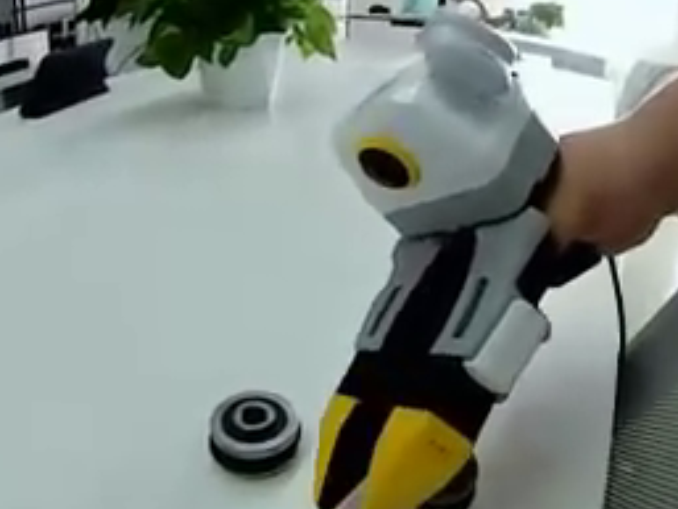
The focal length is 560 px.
Operator: Need to know if pixel (x=25, y=14) is further from the camera than pixel (x=547, y=196).
Robot: yes
Operator: What's the depth of pixel (x=101, y=338) in this frame (millimetres)? Leave out the unit.
Robot: 338
Operator: What is the depth value of pixel (x=88, y=243) (millimetres)? Leave out the unit.
Robot: 461
